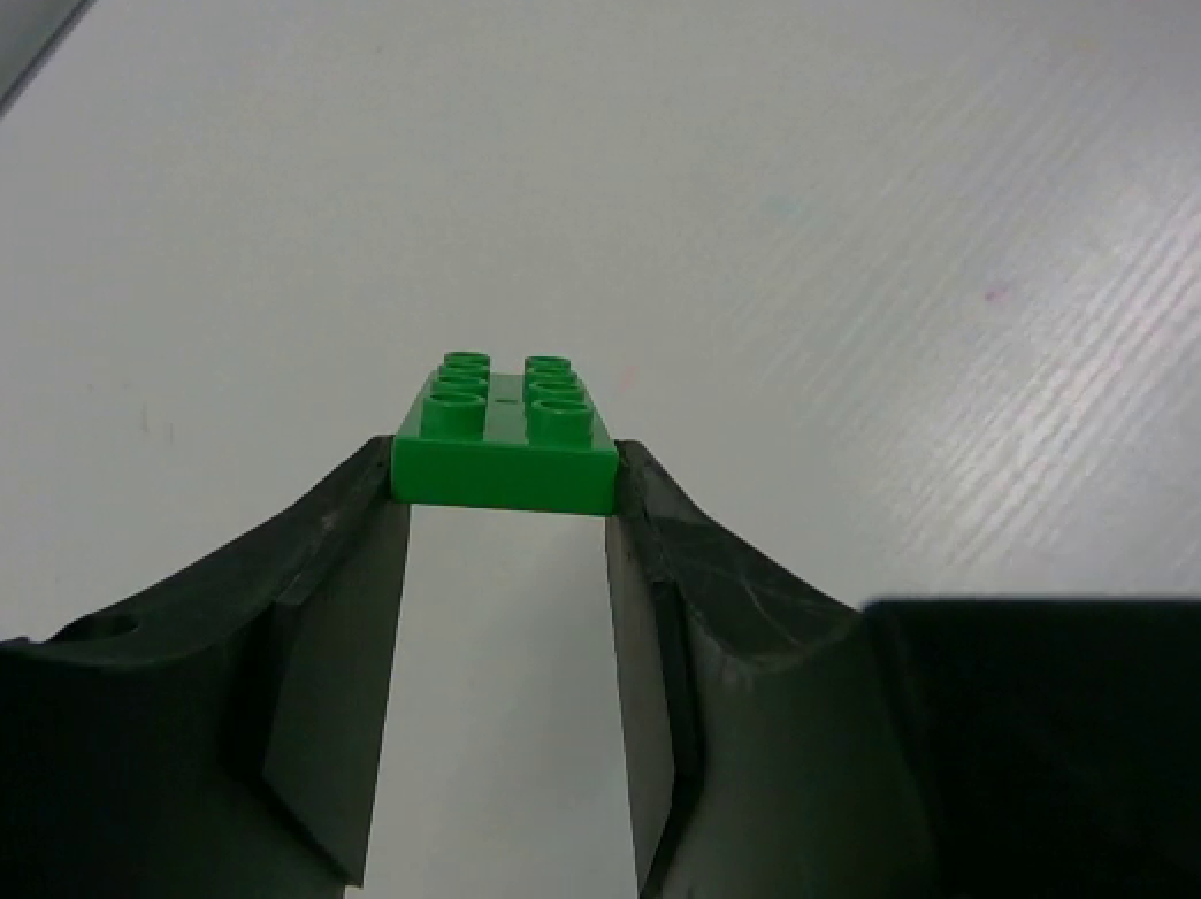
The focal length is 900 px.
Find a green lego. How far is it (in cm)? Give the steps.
Pixel: (484, 440)
Opposite edges: (403, 425), (607, 438)
Size in the image = √((607 − 403)² + (438 − 425)²) = 204 px
True size ≈ 3.1 cm
Distance = focal length × true size / size in the image = 900 × 3.1 / 204 = 13.7 cm
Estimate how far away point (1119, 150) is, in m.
0.244
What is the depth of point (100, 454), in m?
0.369
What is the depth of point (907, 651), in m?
0.034
